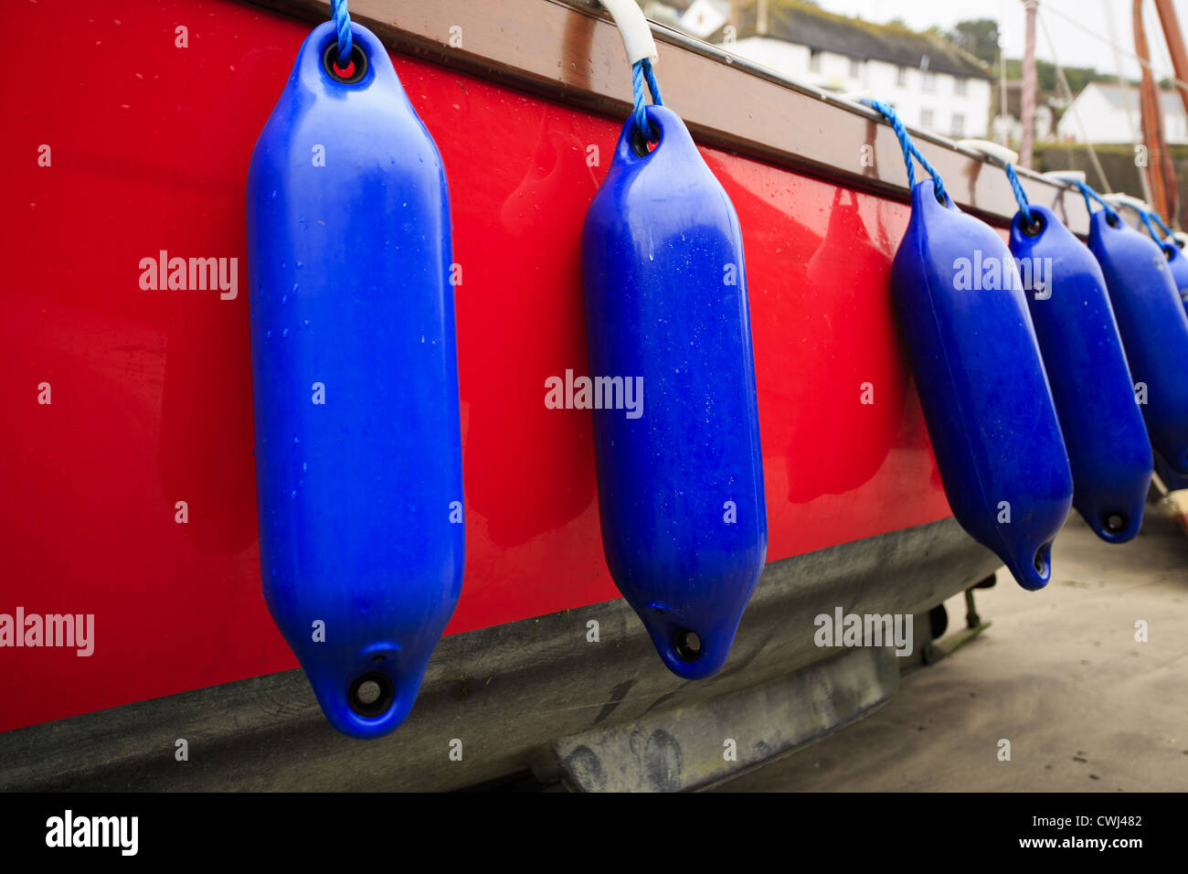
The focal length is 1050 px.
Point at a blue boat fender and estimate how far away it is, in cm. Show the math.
Pixel: (355, 379)
Endpoints: (331, 23), (372, 736)
Size in the image = √((372 − 331)² + (736 − 23)²) = 714 px
Real size ≈ 49.7 cm
Depth = focal length × real size / size in the image = 1050 × 49.7 / 714 = 73.1 cm
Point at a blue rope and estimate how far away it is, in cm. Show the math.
Pixel: (907, 147)
Endpoints: (875, 100), (943, 198)
Size in the image = √((943 − 875)² + (198 − 100)²) = 119 px
Real size ≈ 14.2 cm
Depth = focal length × real size / size in the image = 1050 × 14.2 / 119 = 125.3 cm
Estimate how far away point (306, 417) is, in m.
0.72
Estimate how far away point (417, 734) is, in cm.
93.2
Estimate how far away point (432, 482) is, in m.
0.74
